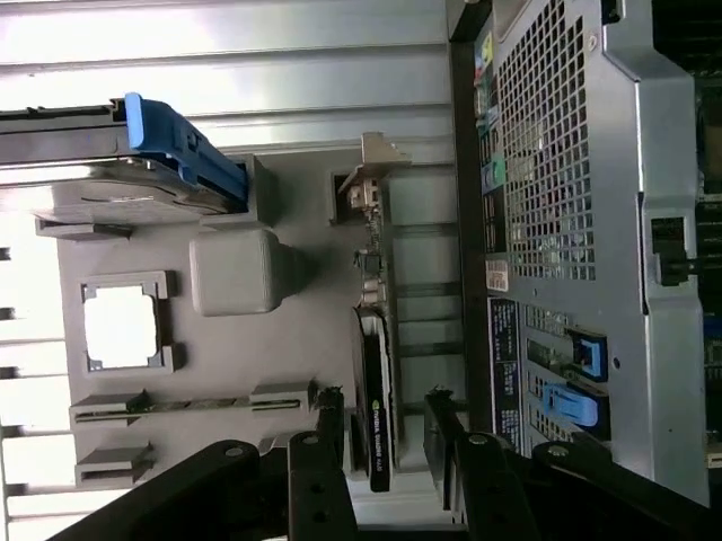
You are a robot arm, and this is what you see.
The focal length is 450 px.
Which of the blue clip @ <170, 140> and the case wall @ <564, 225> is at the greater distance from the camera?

the case wall

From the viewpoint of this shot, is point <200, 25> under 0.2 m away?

nope

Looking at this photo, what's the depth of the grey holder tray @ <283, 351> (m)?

roughly 0.29 m

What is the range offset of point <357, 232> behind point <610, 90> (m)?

roughly 0.15 m

